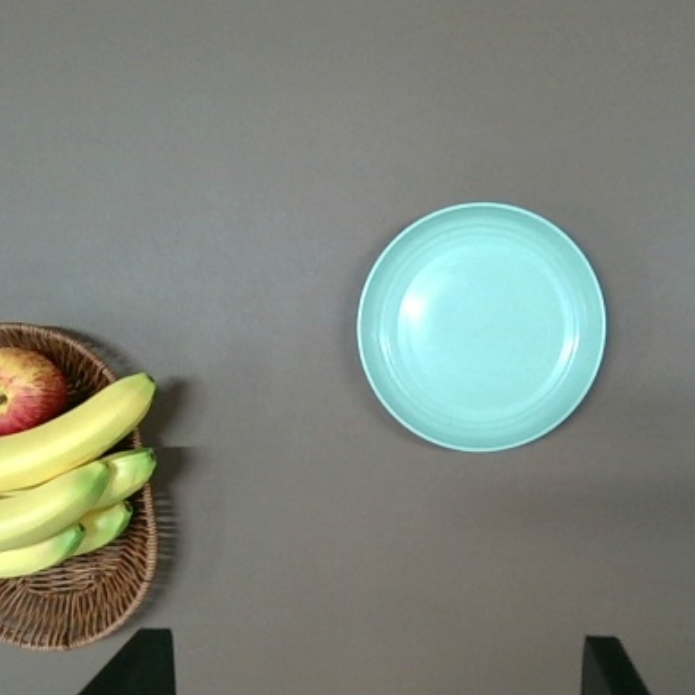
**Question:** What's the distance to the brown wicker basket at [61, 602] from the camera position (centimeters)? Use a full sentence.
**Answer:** Measured from the camera, the brown wicker basket at [61, 602] is 60.8 centimeters away.

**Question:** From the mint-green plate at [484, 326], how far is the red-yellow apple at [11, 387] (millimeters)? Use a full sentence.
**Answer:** The distance of the mint-green plate at [484, 326] from the red-yellow apple at [11, 387] is about 371 millimeters.

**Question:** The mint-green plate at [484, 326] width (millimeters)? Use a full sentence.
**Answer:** For the mint-green plate at [484, 326], the width is 200 millimeters.

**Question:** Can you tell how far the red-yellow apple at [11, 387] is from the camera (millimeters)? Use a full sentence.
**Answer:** In this image, the depth of the red-yellow apple at [11, 387] is roughly 526 millimeters.

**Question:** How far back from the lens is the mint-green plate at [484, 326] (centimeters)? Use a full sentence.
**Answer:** In camera coordinates, the mint-green plate at [484, 326] has a depth of 57.4 centimeters.

